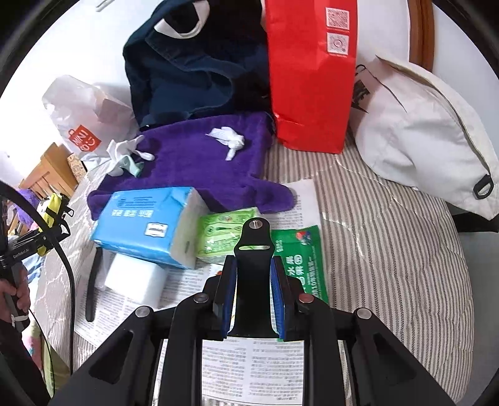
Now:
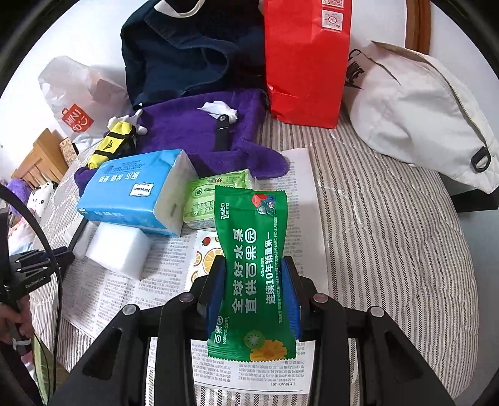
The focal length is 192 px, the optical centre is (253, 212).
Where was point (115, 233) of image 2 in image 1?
[132, 264]
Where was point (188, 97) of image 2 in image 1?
[195, 120]
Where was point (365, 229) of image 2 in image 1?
[366, 261]
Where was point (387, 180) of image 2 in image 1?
[390, 208]
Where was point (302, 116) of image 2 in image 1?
[308, 143]
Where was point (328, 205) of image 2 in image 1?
[332, 238]
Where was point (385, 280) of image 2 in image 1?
[381, 309]
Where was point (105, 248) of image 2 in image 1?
[123, 276]
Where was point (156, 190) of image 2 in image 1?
[170, 232]
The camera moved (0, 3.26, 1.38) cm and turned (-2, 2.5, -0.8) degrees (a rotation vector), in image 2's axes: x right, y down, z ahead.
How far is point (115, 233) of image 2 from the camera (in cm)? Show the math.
Same point in image 1: (132, 264)
Lens distortion: too large to triangulate
Estimated depth ≈ 17.3 cm
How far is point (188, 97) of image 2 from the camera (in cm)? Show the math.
Same point in image 1: (195, 120)
Lens distortion: too large to triangulate
Estimated depth ≈ 33.5 cm
